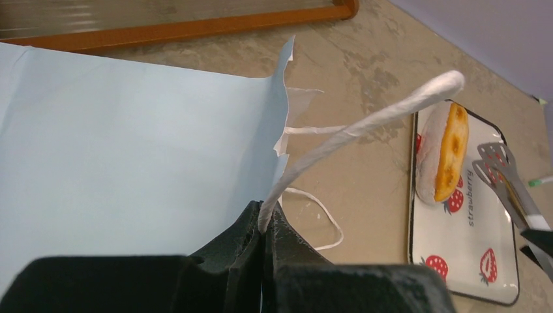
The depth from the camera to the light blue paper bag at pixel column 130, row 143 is 317 mm.
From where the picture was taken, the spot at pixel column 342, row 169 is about 419 mm away.
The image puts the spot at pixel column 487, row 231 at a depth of 519 mm.
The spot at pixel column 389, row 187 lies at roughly 450 mm from the camera.
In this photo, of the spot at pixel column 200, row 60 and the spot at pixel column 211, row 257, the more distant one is the spot at pixel column 200, row 60.
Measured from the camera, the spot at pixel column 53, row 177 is 285 mm away.
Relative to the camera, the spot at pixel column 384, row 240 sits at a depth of 420 mm.
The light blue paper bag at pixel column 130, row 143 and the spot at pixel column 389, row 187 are 376 mm apart.
